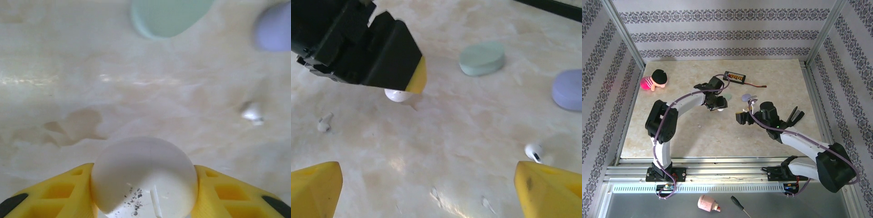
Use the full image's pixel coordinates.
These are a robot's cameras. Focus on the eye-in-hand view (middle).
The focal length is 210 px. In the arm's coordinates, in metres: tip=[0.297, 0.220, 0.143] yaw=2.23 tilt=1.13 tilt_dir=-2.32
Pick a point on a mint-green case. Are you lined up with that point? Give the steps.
Mint-green case: at (482, 58)
Spot straight below the gripper: (471, 212)
Error right in the picture ≈ 0.040 m
Error up in the picture ≈ 0.166 m
Picture right, in the arm's axes = (cos(yaw), sin(yaw)) = (cos(2.23), sin(2.23)) = (-0.612, 0.790)
Picture up, in the arm's axes = (-sin(yaw), cos(yaw)) = (-0.790, -0.612)
Move = error right · picture right + error up · picture up = 0.040 · (-0.612, 0.790) + 0.166 · (-0.790, -0.612) = (-0.156, -0.070) m
Target = tip + move = (0.297, 0.220) + (-0.156, -0.070) = (0.141, 0.150) m
Length of the move = √((-0.156)² + (-0.070)²) = 0.171 m
Lined up (within 0.02 m)? 0.171 ≥ 0.02, so no
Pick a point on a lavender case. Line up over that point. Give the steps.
Lavender case: at (574, 89)
Spot straight below the gripper: (471, 212)
Error right in the picture ≈ 0.119 m
Error up in the picture ≈ 0.096 m
Picture right, in the arm's axes = (cos(yaw), sin(yaw)) = (cos(2.23), sin(2.23)) = (-0.612, 0.790)
Picture up, in the arm's axes = (-sin(yaw), cos(yaw)) = (-0.790, -0.612)
Move = error right · picture right + error up · picture up = 0.119 · (-0.612, 0.790) + 0.096 · (-0.790, -0.612) = (-0.149, 0.035) m
Target = tip + move = (0.297, 0.220) + (-0.149, 0.035) = (0.148, 0.255) m
Length of the move = √((-0.149)² + 0.035²) = 0.153 m
Already lined up (within 0.02 m)? 0.153 ≥ 0.02, so no
